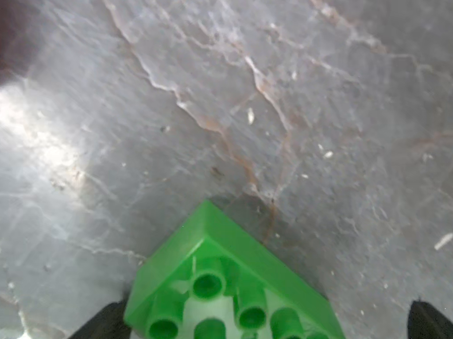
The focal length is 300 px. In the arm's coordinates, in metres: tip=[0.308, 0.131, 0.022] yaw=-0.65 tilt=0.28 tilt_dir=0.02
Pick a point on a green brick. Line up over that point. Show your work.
Green brick: at (220, 302)
Where the gripper would land: (272, 318)
Error right in the image ≈ -0.016 m
Error up in the image ≈ 0.014 m
Image right, in the arm's axes = (cos(yaw), sin(yaw)) = (cos(-0.65), sin(-0.65)) = (0.796, -0.605)
Image up, in the arm's axes = (-sin(yaw), cos(yaw)) = (0.605, 0.796)
Move = error right × image right + error up × image up = -0.016 × (0.796, -0.605) + 0.014 × (0.605, 0.796) = (-0.004, 0.021) m
Target = tip + move = (0.308, 0.131) + (-0.004, 0.021) = (0.304, 0.152) m
Length of the move = √((-0.004)² + 0.021²) = 0.021 m
Lined up to begin with (within 0.02 m)? 0.021 ≥ 0.02, so no
